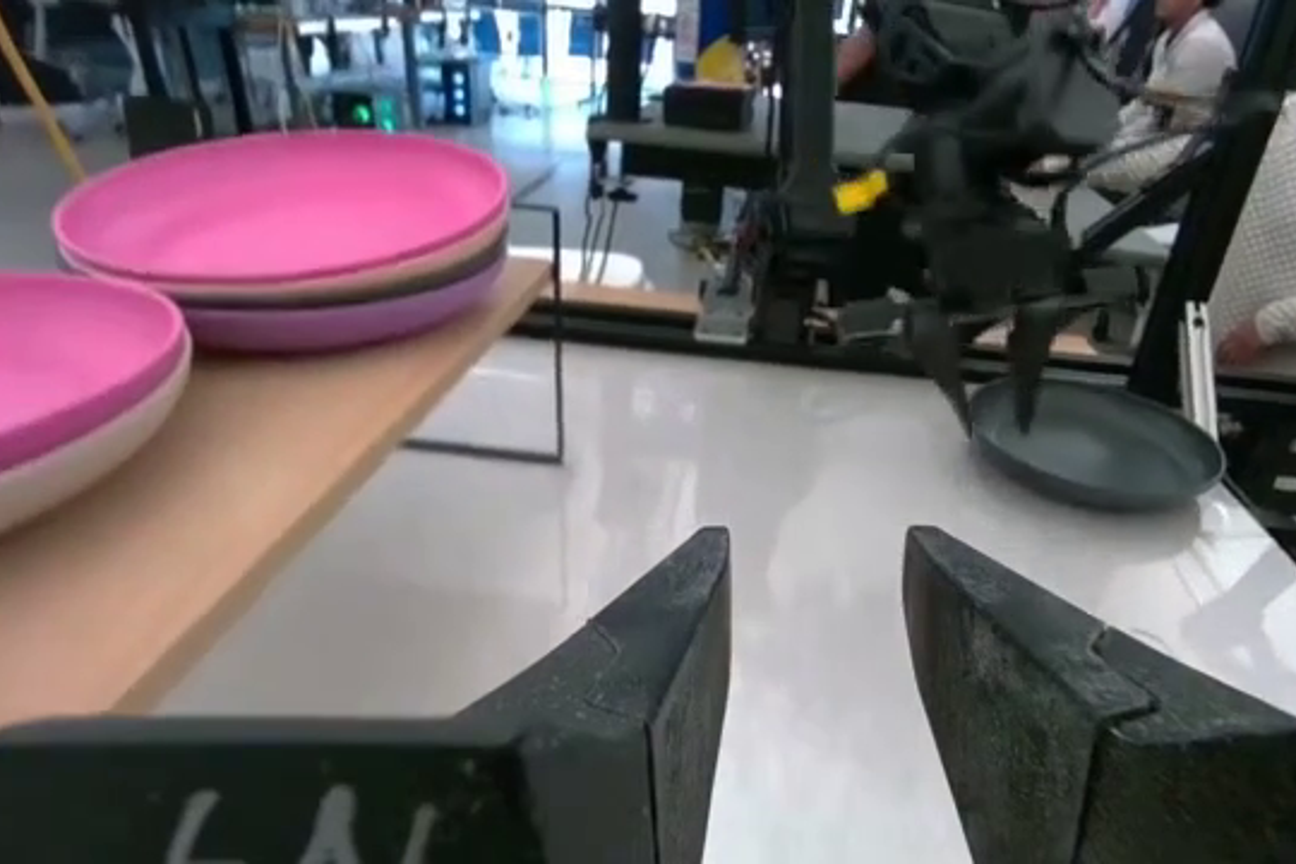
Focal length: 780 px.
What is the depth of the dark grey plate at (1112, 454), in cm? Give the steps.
True size ≈ 18.3 cm
Opposite edges: (975, 429), (1222, 465)
Apparent size = √((1222 - 975)² + (465 - 429)²) = 250 px
Distance from the camera = focal length × true size / apparent size = 780 × 18.3 / 250 = 57.1 cm
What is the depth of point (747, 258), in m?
0.758
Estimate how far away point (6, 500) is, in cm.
19.5
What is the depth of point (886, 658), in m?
0.415
